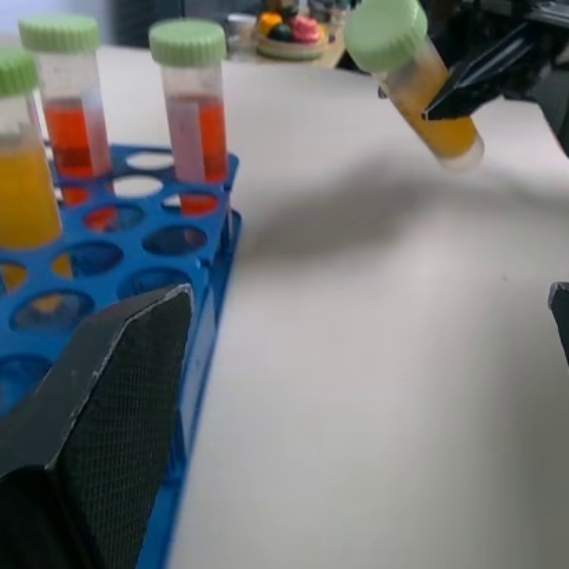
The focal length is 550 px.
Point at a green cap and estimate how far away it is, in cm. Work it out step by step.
Pixel: (386, 29)
Edges: (351, 54), (420, 6)
Span in pixels = √((420 − 351)² + (54 − 6)²) = 84 px
Actual span ≈ 4.0 cm
Distance = focal length × actual span / span in pixels = 550 × 4.0 / 84 = 26.2 cm
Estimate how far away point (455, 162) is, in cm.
34.4
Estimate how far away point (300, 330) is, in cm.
26.2
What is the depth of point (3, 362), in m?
0.174
